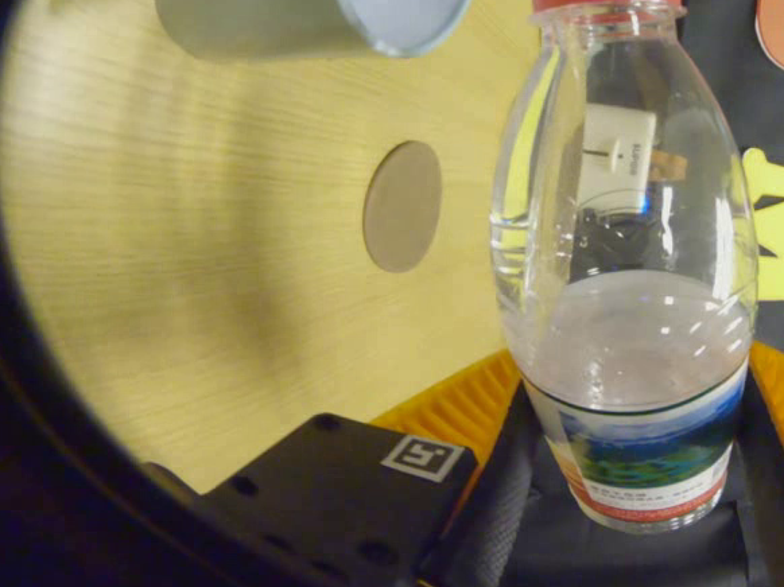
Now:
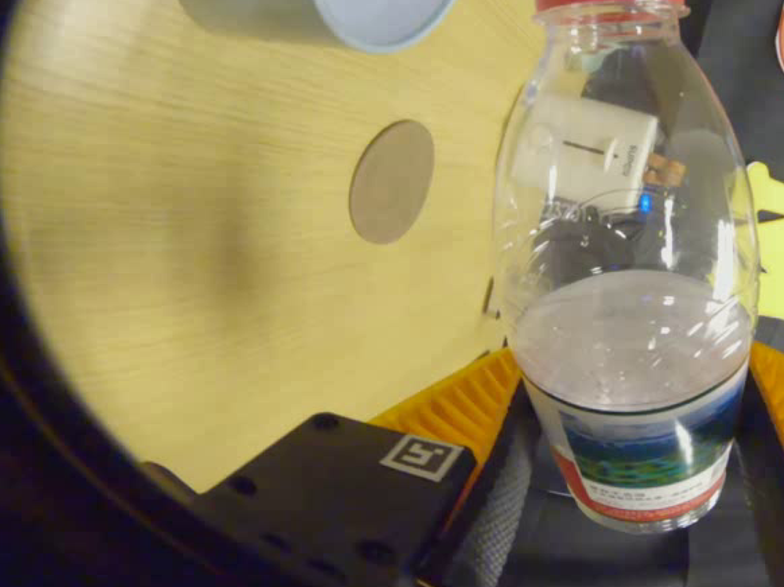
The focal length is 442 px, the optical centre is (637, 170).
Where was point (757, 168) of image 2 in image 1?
[753, 155]
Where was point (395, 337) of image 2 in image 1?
[425, 365]
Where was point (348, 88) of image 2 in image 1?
[348, 111]
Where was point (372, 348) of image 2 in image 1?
[405, 379]
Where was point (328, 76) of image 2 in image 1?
[326, 100]
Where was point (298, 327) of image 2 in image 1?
[329, 369]
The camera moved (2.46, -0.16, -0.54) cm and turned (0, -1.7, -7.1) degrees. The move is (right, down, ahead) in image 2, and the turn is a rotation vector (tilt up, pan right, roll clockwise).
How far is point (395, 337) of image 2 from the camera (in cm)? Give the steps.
In image 1: (425, 365)
Lens distortion: too large to triangulate
Estimated depth: about 39.2 cm
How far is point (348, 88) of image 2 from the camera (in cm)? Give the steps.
In image 1: (348, 111)
Lens distortion: too large to triangulate
Estimated depth: about 25.0 cm
